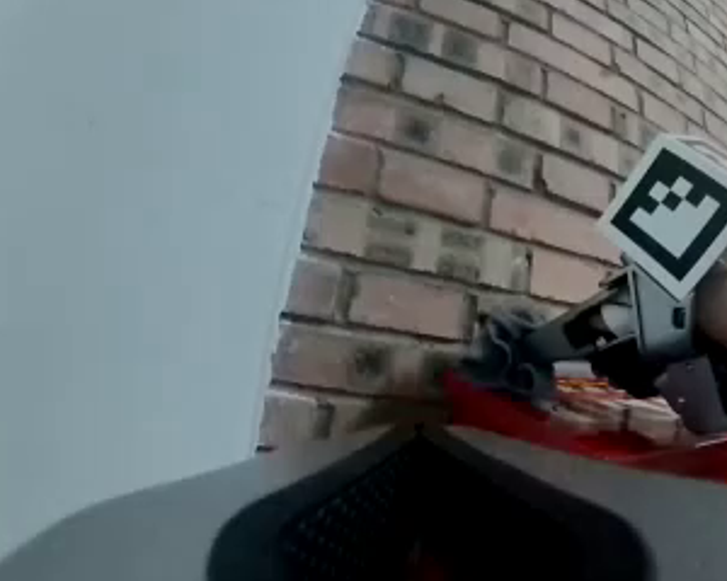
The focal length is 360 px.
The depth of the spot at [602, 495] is 6.1 centimetres.
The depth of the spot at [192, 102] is 28.7 centimetres.
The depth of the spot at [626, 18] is 41.4 centimetres.
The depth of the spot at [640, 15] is 42.4 centimetres.
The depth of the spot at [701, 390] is 15.5 centimetres.
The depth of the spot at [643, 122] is 40.6 centimetres.
